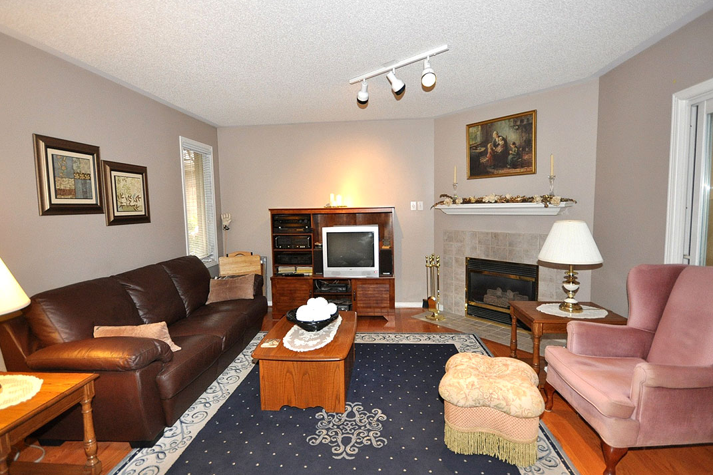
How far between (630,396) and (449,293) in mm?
2957

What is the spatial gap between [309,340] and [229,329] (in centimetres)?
84

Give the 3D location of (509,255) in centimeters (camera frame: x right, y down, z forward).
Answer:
(187, 21, 419)

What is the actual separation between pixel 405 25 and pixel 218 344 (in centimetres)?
279

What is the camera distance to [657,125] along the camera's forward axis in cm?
268

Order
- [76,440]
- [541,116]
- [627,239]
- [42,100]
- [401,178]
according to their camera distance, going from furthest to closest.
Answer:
[401,178], [541,116], [627,239], [42,100], [76,440]

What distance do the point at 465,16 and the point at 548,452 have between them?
2.76 meters

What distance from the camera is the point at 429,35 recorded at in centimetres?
242

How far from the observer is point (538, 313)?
2.80 meters

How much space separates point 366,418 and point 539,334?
57.7 inches

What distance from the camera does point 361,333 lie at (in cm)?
413

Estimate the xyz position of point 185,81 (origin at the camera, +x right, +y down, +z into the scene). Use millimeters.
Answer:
(-1637, -1493, 3200)

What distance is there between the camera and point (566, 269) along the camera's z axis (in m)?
3.76

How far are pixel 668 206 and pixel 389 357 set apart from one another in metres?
2.60

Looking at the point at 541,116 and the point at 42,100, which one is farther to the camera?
the point at 541,116

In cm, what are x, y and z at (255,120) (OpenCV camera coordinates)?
(-142, -166, 475)

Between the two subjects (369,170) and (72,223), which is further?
(369,170)

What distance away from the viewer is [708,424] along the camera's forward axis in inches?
71.5

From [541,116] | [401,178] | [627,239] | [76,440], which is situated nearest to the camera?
[76,440]

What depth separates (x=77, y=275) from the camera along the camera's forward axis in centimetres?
278

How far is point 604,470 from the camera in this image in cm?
192

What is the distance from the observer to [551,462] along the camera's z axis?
2.02 metres

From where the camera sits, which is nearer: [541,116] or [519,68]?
[519,68]
